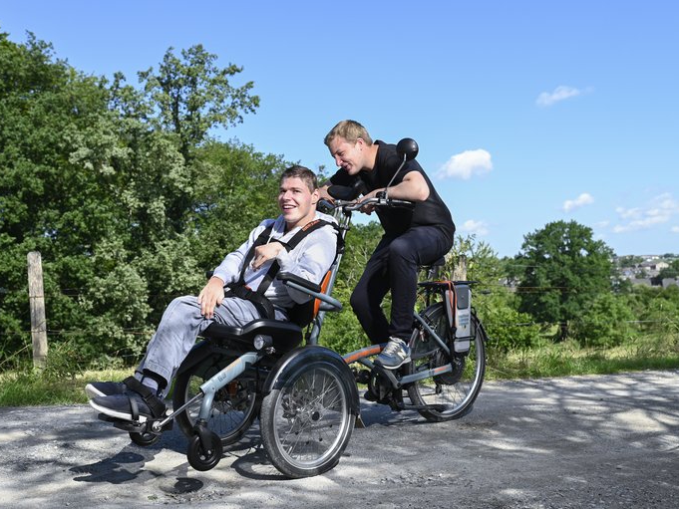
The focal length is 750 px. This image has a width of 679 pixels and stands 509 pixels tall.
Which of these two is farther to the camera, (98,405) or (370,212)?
(370,212)

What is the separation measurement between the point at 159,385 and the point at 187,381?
20.8 inches

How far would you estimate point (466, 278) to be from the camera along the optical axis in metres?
9.70

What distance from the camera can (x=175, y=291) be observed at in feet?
101

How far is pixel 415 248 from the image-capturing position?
16.1 ft

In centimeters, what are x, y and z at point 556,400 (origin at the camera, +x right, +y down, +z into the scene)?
(182, 123, 630)

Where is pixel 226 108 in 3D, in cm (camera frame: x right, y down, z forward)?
(-501, -652, 3318)

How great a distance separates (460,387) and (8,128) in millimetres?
30179

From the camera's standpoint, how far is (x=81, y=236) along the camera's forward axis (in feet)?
110

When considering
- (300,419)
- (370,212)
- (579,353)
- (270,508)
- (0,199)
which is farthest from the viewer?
(0,199)

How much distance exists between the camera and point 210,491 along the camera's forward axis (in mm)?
3505

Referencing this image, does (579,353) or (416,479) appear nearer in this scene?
(416,479)

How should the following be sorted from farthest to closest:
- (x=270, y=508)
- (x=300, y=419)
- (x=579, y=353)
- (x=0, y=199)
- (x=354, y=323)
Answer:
1. (x=0, y=199)
2. (x=354, y=323)
3. (x=579, y=353)
4. (x=300, y=419)
5. (x=270, y=508)

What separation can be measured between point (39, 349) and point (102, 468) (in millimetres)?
6772

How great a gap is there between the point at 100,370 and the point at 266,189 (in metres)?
35.9

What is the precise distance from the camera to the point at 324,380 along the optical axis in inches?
162

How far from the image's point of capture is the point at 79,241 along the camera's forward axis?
33.5 meters

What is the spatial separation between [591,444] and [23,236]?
3195 centimetres

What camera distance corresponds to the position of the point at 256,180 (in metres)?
45.3

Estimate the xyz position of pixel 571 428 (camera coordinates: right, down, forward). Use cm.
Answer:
(157, 118, 510)

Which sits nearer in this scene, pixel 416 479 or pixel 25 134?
pixel 416 479

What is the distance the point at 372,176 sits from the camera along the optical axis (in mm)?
5178

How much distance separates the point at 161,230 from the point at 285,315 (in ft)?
97.7
